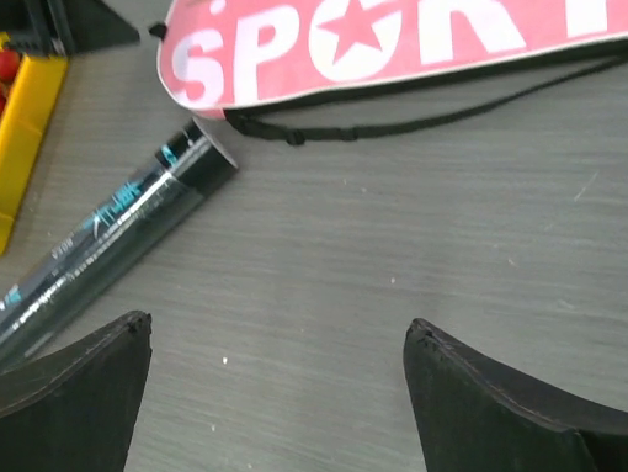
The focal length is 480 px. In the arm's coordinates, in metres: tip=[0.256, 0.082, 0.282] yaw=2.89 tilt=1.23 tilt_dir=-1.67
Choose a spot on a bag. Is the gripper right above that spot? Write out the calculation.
Bag: at (255, 46)
Going straight down, the gripper lands at: (414, 390)
Error right in the picture ≈ -0.126 m
Error up in the picture ≈ 0.351 m
Picture right, in the arm's axes = (cos(yaw), sin(yaw)) = (cos(2.89), sin(2.89)) = (-0.969, 0.249)
Picture up, in the arm's axes = (-sin(yaw), cos(yaw)) = (-0.249, -0.969)
Move = error right × picture right + error up × picture up = -0.126 × (-0.969, 0.249) + 0.351 × (-0.249, -0.969) = (0.035, -0.371) m
Target = tip + move = (0.256, 0.082) + (0.035, -0.371) = (0.291, -0.289) m
Distance to move = √(0.035² + (-0.371)²) = 0.373 m
Lined up (within 0.02 m)? 0.373 ≥ 0.02, so no
